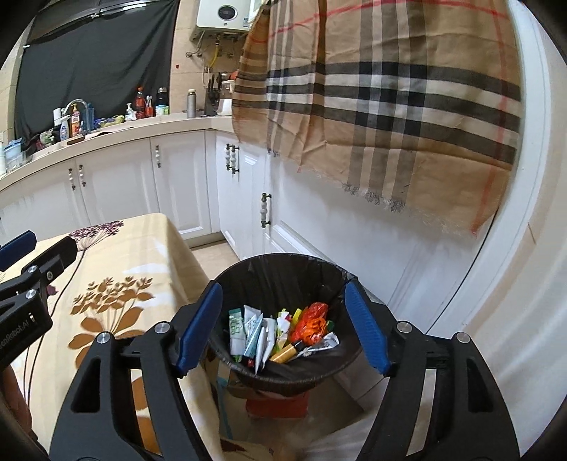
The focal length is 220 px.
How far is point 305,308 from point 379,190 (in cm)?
26.6

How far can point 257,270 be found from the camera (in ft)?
1.41

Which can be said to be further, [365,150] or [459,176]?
[365,150]

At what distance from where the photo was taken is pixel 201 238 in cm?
132.9

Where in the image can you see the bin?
[227, 358]

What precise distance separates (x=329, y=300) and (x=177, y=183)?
3.329ft

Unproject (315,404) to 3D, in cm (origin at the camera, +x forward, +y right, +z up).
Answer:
(54.3, 10.2, -58.1)

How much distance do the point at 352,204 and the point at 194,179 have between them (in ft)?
3.21

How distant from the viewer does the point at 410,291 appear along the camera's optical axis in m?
0.33

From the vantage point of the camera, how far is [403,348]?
2.47 inches

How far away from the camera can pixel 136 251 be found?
0.965ft

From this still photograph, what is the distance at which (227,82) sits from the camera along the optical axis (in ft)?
3.62

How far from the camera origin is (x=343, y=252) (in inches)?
18.08

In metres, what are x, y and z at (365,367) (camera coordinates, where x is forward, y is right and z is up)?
(0.485, 0.224, -0.384)

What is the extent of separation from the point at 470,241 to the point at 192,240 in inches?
54.01

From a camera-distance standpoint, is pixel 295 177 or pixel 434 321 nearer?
pixel 434 321

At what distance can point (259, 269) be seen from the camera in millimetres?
433

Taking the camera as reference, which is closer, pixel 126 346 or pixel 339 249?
pixel 126 346
